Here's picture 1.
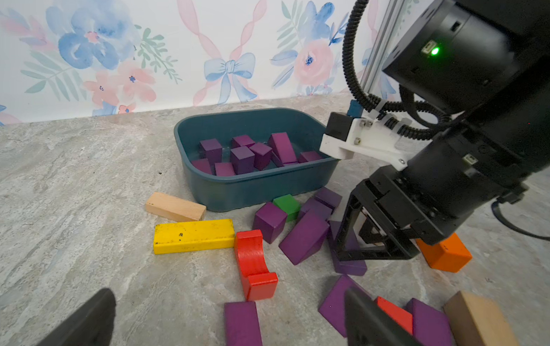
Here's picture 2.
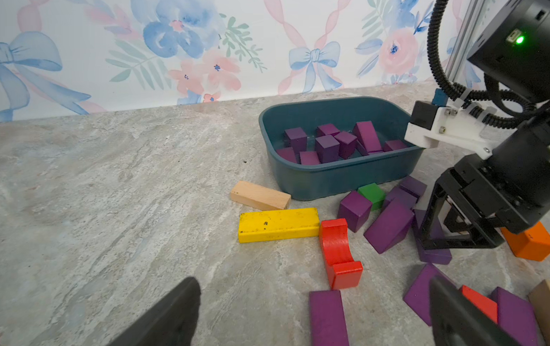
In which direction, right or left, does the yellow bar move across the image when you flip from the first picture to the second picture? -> Right.
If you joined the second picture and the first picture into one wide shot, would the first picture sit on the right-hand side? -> Yes.
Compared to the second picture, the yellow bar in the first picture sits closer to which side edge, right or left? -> Left.
